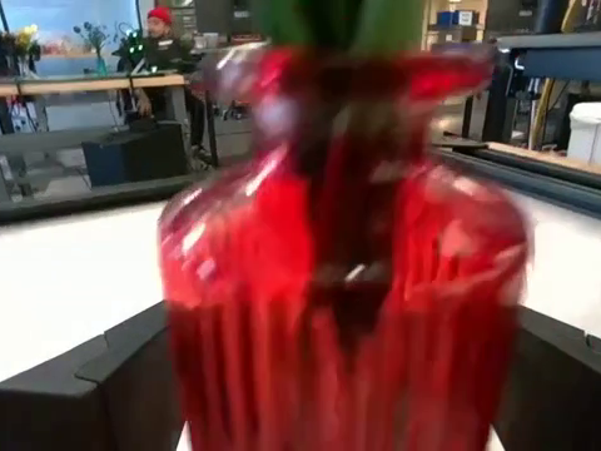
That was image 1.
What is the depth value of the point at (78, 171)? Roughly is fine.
Around 2644 mm

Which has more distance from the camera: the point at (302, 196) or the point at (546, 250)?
The point at (546, 250)

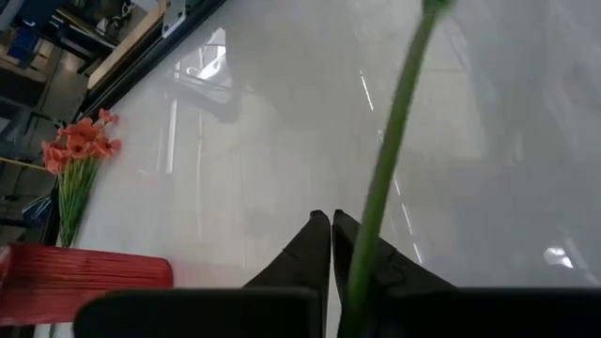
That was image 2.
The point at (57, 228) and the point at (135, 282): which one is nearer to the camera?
The point at (135, 282)

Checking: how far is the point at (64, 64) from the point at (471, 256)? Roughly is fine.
Around 5149 mm

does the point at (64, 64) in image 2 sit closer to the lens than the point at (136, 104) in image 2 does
No

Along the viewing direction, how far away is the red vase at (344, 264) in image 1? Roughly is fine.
Around 65 mm

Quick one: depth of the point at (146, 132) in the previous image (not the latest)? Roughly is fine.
Around 2321 mm

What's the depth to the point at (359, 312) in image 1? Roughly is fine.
Around 65 mm

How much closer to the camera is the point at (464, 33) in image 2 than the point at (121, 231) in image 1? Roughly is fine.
149 mm

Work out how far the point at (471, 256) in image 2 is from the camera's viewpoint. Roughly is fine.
Around 142 mm

